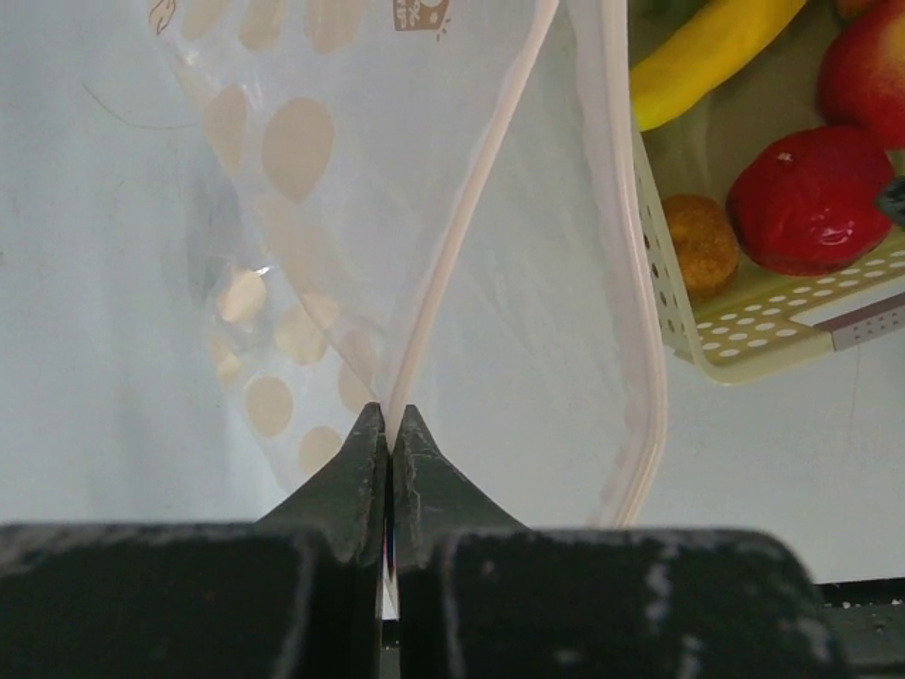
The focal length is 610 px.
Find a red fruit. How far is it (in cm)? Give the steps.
Location: (809, 222)
Edge pixels: (790, 137), (841, 268)
Span in pixels = sqrt((841 - 790)**2 + (268 - 137)**2) = 141 px
Actual span ~ 7.0 cm
Distance from the camera = focal length * actual span / span in pixels = 610 * 7.0 / 141 = 30.3 cm
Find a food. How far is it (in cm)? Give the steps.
Location: (697, 219)
Edge pixels: (691, 195), (719, 293)
Span in pixels = sqrt((719 - 691)**2 + (293 - 195)**2) = 102 px
Actual span ~ 5.1 cm
Distance from the camera = focal length * actual span / span in pixels = 610 * 5.1 / 102 = 30.5 cm
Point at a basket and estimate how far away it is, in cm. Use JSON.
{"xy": [785, 318], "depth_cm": 30.7}
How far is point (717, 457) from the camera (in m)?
0.37
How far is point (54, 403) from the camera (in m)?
0.35
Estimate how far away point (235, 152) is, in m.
0.33
